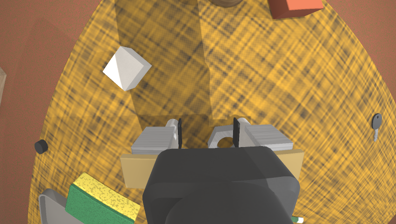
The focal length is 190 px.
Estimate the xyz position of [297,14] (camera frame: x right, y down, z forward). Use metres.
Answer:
(0.097, -0.094, 0.153)

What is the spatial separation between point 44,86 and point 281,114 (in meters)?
1.347

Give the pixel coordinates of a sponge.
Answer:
(99, 204)

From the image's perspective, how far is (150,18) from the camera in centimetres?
16.9

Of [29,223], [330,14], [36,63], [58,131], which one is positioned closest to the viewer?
[330,14]

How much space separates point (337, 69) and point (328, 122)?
0.063 meters

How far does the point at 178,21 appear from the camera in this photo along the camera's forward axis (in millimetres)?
170

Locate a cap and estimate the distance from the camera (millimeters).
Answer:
(41, 147), 192 millimeters

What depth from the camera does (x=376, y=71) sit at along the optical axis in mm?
175

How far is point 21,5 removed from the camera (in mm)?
827

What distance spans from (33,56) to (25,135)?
617mm

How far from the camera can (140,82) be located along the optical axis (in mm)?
184

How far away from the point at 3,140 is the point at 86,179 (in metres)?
1.841

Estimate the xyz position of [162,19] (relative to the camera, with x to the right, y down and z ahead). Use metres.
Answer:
(-0.034, -0.089, 0.169)

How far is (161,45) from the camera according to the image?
176 millimetres

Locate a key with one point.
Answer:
(376,124)

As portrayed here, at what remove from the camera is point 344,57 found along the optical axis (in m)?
0.173

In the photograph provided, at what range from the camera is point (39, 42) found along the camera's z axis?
90.2 cm

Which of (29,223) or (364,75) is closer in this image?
(364,75)

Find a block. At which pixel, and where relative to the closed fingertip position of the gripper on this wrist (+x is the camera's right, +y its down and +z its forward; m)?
(126, 68), offset (-0.069, -0.053, -0.016)

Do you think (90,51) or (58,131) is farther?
(58,131)
